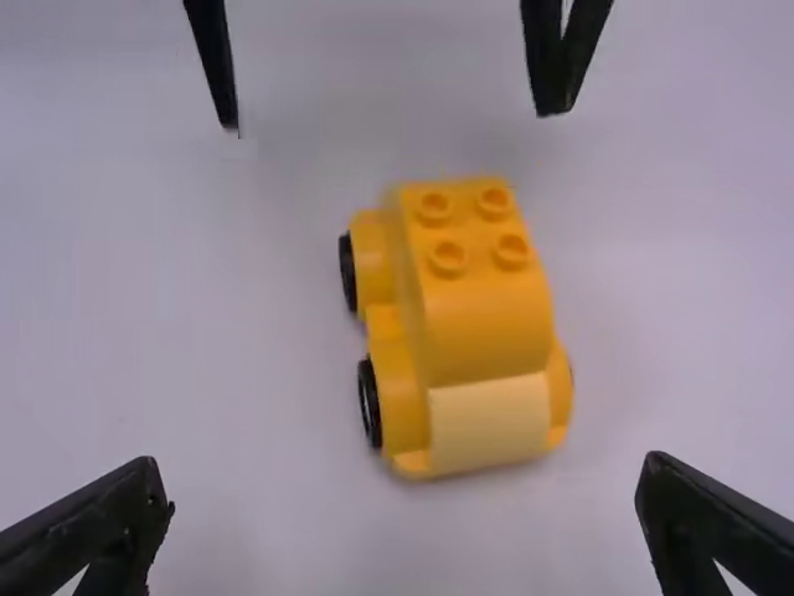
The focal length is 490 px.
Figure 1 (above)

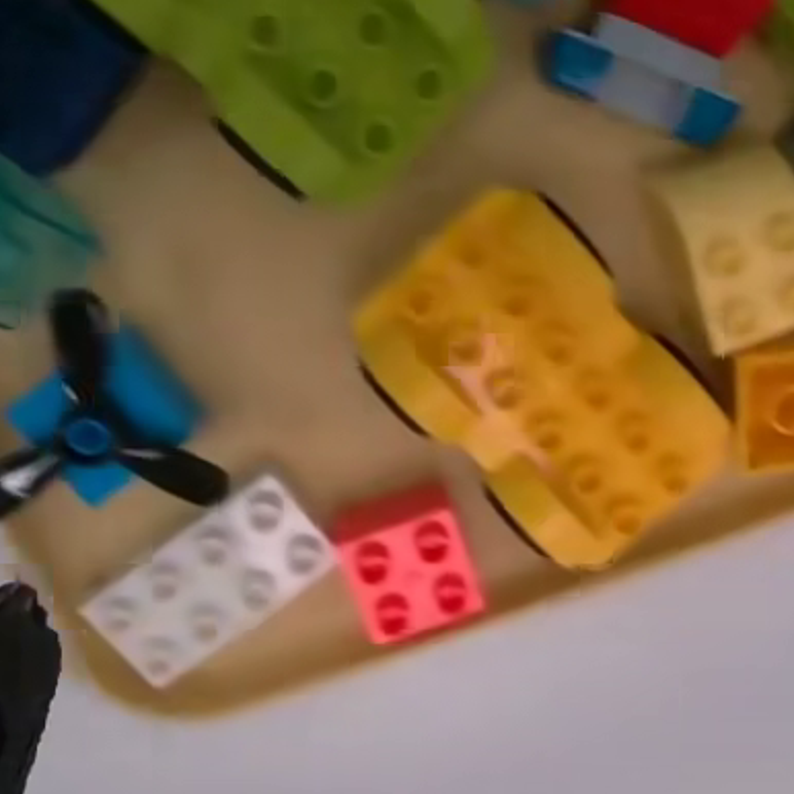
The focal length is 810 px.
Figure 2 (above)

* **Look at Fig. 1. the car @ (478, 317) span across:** 0.05 m
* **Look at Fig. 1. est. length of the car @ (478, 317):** 0.08 m
